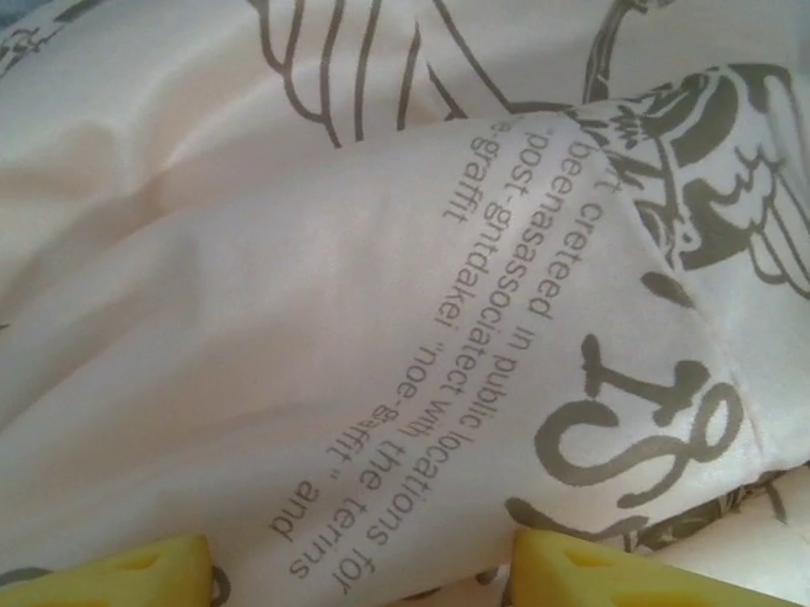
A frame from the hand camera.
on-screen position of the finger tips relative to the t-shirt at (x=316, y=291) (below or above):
below
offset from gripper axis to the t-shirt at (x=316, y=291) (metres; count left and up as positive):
[0.01, 0.04]
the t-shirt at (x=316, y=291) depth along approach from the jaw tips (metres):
0.03
